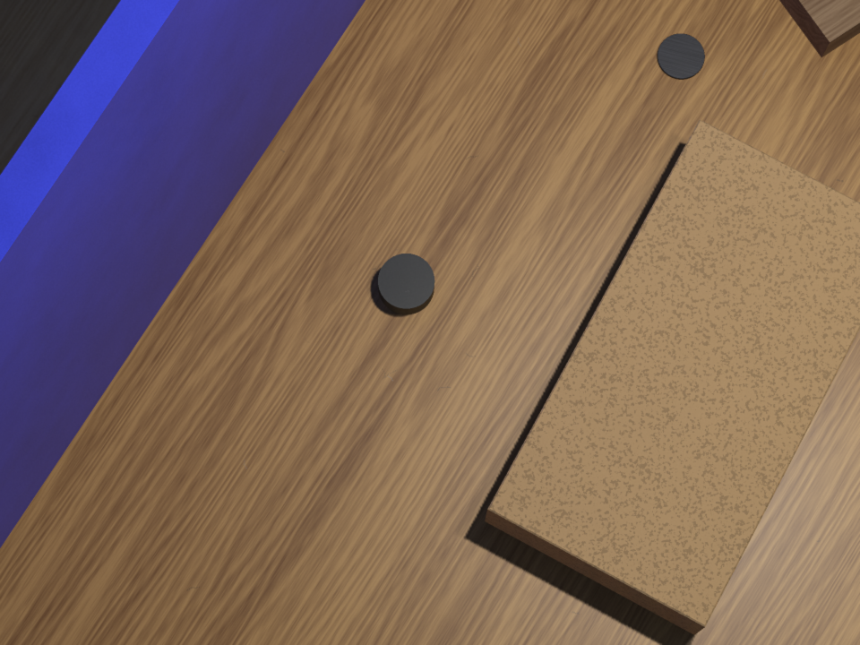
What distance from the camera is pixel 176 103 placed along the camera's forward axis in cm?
107.8

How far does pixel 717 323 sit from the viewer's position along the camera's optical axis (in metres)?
1.24

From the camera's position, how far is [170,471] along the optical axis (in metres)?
1.27

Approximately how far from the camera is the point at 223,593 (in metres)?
1.25

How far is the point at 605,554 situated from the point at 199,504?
0.698 ft

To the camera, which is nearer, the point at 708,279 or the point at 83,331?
the point at 83,331

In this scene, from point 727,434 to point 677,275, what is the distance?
0.09 meters

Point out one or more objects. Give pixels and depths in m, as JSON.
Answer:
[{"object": "box", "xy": [692, 381], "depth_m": 1.231}]

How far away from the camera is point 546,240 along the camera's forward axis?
50.94 inches

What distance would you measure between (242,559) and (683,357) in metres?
0.25

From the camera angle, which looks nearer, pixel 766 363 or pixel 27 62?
pixel 766 363

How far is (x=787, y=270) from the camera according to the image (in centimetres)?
124.4

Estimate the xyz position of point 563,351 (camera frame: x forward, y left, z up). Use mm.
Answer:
(1281, -70, -15)

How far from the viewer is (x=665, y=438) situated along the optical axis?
1.23m

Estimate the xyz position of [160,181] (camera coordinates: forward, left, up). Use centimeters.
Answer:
(113.2, 12.4, 6.5)

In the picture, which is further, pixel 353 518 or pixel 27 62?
pixel 27 62

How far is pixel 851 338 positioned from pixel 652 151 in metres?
0.15

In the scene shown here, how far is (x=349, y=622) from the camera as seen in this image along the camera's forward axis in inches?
49.22
